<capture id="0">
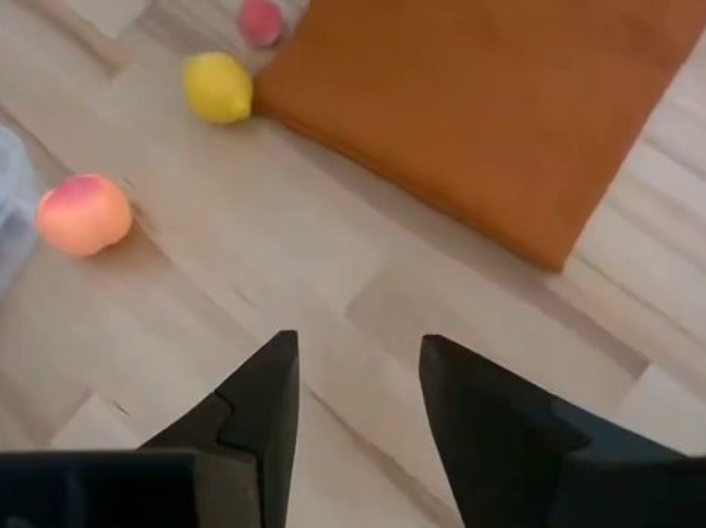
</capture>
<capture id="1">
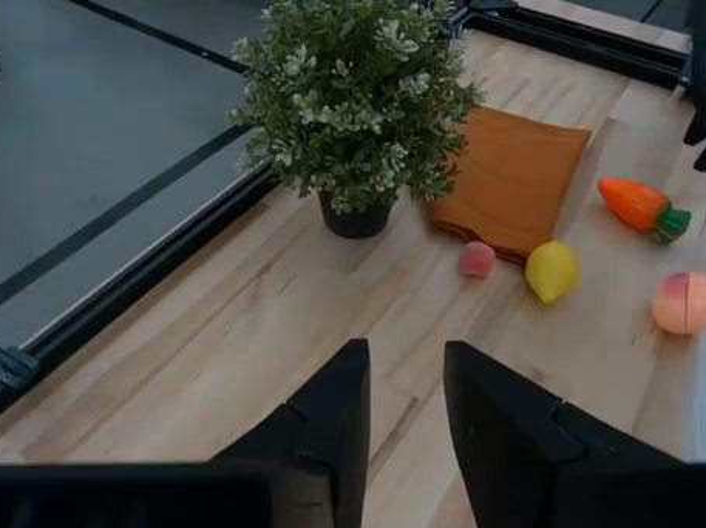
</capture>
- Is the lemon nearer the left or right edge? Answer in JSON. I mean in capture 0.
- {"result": "left"}
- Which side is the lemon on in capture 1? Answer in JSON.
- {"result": "right"}
